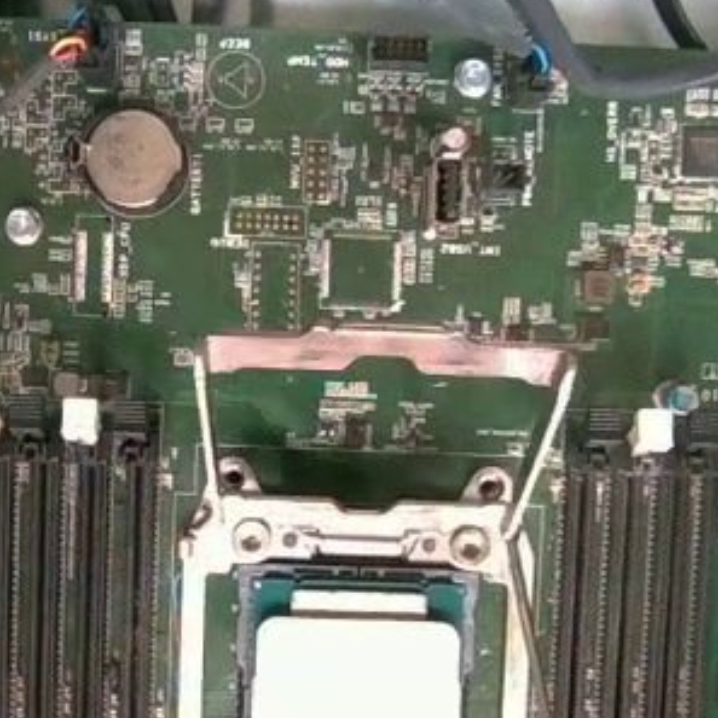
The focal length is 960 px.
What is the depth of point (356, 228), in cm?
20.8
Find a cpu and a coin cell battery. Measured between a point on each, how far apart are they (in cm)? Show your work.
Cpu: at (351, 685), depth: about 20.3 cm
Coin cell battery: at (139, 158), depth: about 20.0 cm
Difference in the image plane: about 12.0 cm
Depth difference = 20.3 - 20.0 = 0.3 cm
Straight-line distance = sqrt(difference in the image plane^2 + depth difference^2) = sqrt(12.0^2 + 0.3^2) = 12.0 cm
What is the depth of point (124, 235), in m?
0.21
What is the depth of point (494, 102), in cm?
20.7
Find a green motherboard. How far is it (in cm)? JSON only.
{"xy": [653, 218], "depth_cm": 20.9}
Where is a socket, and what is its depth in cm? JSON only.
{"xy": [213, 680], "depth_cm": 21.0}
